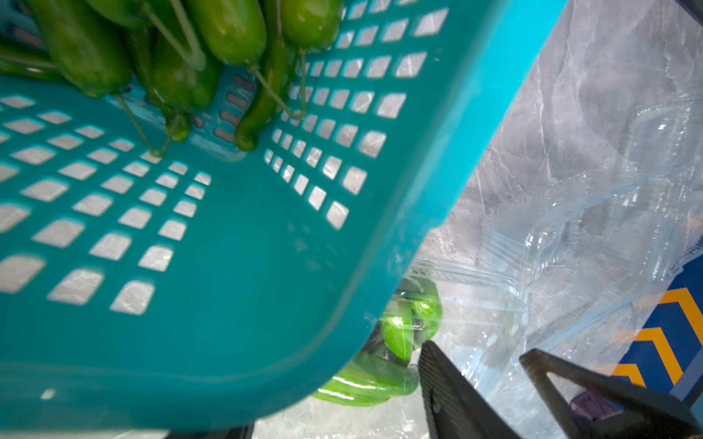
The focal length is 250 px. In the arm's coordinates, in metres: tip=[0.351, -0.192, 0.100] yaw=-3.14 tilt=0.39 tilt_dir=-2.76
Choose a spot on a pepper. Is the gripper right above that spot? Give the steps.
Pepper: at (86, 52)
Going straight down, the gripper lands at: (301, 255)
Gap right in the image: about -0.076 m
Gap up in the image: about 0.103 m
Image right, in the arm's axes = (cos(yaw), sin(yaw)) = (cos(-3.14), sin(-3.14)) = (-1.000, -0.002)
Image up, in the arm's axes = (-sin(yaw), cos(yaw)) = (0.002, -1.000)
Move = gap right * image right + gap up * image up = -0.076 * (-1.000, -0.002) + 0.103 * (0.002, -1.000) = (0.076, -0.103) m
Goal = tip + move = (0.351, -0.192) + (0.076, -0.103) = (0.427, -0.295) m
Length of the move = sqrt(0.076^2 + (-0.103)^2) = 0.128 m
Lined up (within 0.02 m)? 0.128 >= 0.02, so no
